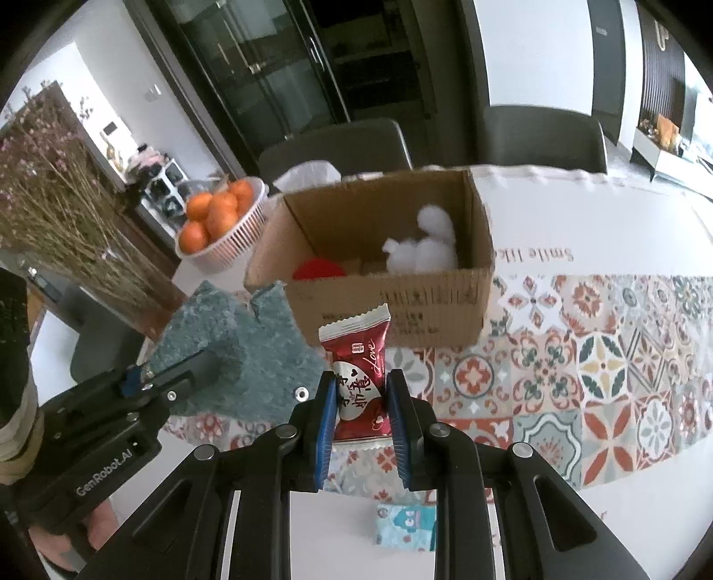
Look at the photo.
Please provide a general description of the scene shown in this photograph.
The photograph shows a table with a patterned, tile-style covering, on which stand an open cardboard box and a basket of orange fruit. In the foreground, black robotic grippers hold a red packet and a grey-green cloth-like item. Dark chairs, dried flowers and a glass-fronted cabinet are visible around the table.

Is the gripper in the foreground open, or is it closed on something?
The gripper appears to be closed on a red packet held between its two fingers.

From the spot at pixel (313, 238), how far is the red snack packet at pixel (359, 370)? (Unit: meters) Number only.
0.309

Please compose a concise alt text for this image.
Black robotic grippers work above a patterned table in front of an open cardboard box.

